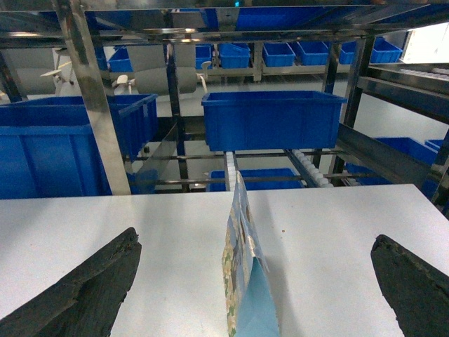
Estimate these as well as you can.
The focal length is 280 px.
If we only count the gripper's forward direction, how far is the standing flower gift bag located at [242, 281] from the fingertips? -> 11 cm.
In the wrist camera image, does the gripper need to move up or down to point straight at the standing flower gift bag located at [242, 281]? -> Down.
